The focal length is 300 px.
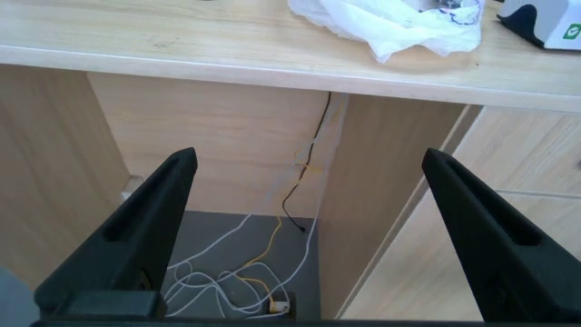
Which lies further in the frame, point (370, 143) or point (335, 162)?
point (335, 162)

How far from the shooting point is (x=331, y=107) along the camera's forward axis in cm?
86.1

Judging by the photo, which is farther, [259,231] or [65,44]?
[259,231]

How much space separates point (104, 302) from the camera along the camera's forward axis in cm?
6.4

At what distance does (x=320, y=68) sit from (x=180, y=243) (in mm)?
1045

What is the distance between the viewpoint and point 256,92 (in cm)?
84.6

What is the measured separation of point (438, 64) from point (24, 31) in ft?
1.42

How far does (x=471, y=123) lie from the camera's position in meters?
0.34

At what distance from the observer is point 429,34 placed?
29.6 centimetres

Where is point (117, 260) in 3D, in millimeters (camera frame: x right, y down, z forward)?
(-42, 22, 74)

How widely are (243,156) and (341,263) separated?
47.3cm

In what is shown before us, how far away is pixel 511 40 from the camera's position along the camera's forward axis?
0.38 meters

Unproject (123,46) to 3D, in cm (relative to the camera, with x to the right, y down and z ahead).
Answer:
(-16.4, -12.7, 30.3)

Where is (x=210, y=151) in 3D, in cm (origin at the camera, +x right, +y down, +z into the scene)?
(-25.7, -6.8, 101.9)

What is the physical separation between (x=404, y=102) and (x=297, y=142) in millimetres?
504

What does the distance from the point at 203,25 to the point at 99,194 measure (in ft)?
2.57

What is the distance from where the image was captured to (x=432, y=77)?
30.7 cm

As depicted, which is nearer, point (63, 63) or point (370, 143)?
point (63, 63)

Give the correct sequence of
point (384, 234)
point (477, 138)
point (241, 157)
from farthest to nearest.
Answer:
point (241, 157) → point (384, 234) → point (477, 138)

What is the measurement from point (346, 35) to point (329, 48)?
1.04 inches

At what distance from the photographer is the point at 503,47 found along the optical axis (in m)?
0.36

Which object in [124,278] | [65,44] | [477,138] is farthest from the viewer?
[477,138]

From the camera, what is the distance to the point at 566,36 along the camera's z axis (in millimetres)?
353
